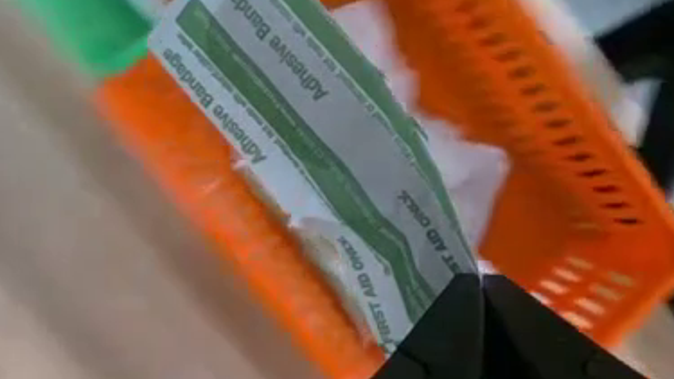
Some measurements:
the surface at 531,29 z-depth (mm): 170
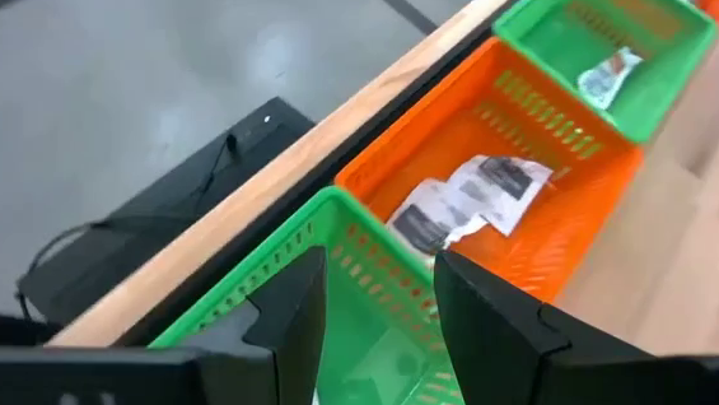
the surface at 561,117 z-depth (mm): 255
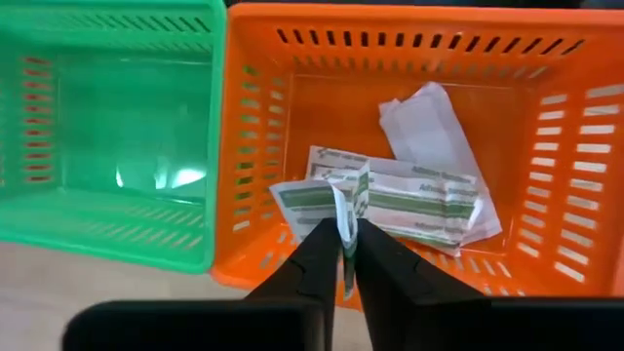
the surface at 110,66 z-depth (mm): 192
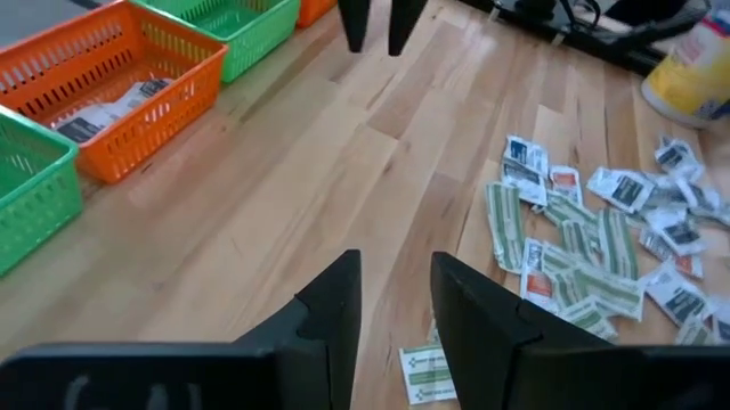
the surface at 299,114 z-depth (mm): 365
